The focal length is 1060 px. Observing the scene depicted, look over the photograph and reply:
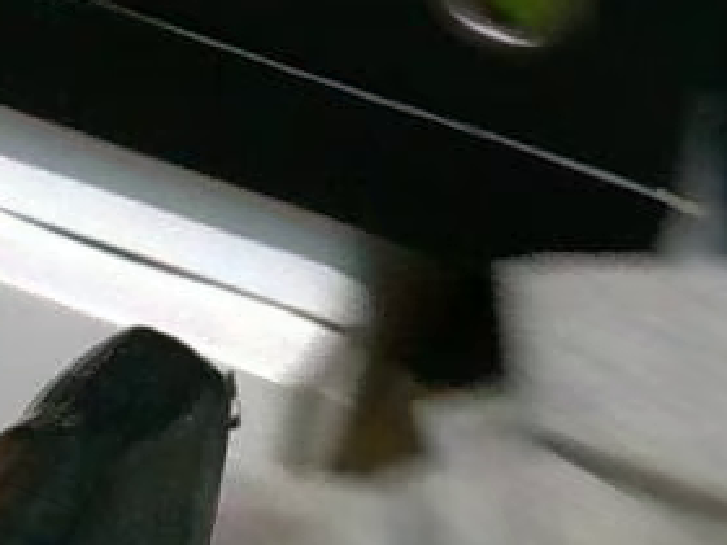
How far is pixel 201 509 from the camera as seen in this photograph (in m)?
0.097

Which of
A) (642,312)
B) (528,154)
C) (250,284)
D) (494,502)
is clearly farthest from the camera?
(250,284)

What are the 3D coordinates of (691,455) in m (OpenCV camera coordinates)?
(0.052, 0.029, 0.160)

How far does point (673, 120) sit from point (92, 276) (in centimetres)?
14.3

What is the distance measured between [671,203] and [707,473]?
7.2 centimetres

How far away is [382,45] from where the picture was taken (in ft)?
0.721

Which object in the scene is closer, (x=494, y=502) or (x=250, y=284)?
(x=494, y=502)

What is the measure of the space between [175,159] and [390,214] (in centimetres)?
5.3

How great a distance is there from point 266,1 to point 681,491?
0.133 meters

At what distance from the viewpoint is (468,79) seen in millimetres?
216

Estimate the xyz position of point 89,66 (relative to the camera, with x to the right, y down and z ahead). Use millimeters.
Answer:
(-61, -46, 248)

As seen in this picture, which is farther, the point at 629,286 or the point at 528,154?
the point at 528,154

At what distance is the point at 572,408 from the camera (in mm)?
165

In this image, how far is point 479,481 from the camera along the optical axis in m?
0.149

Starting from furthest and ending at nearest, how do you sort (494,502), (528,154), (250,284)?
(250,284) → (528,154) → (494,502)

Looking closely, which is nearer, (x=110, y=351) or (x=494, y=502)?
(x=110, y=351)

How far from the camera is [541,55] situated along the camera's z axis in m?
0.209

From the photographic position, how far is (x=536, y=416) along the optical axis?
0.537ft

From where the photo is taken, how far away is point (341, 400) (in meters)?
0.251

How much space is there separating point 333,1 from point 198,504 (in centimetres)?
14.5

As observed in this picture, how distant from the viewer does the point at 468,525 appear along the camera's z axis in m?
0.144

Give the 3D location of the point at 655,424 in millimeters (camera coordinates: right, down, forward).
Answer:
(47, 25, 164)
